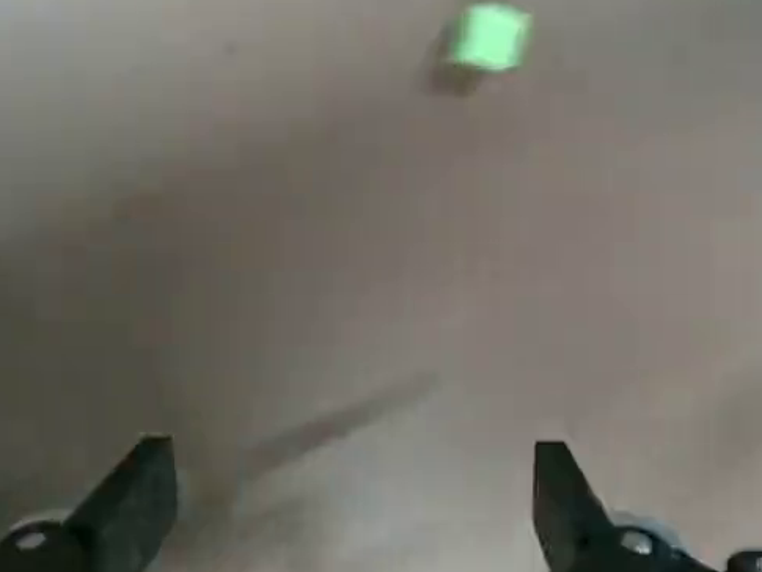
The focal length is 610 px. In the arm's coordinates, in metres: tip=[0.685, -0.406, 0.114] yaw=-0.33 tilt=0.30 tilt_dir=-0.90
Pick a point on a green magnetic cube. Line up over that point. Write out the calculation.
Green magnetic cube: at (490, 43)
Going straight down, the gripper lands at: (310, 301)
Error right in the image ~ 0.071 m
Error up in the image ~ 0.104 m
Image right, in the arm's axes = (cos(yaw), sin(yaw)) = (cos(-0.33), sin(-0.33)) = (0.946, -0.324)
Image up, in the arm's axes = (-sin(yaw), cos(yaw)) = (0.324, 0.946)
Move = error right * image right + error up * image up = 0.071 * (0.946, -0.324) + 0.104 * (0.324, 0.946) = (0.101, 0.075) m
New position = tip + move = (0.685, -0.406) + (0.101, 0.075) = (0.786, -0.331) m
Length of the move = sqrt(0.101**2 + 0.075**2) = 0.126 m
Lined up to begin with (within 0.02 m)? 0.126 >= 0.02, so no
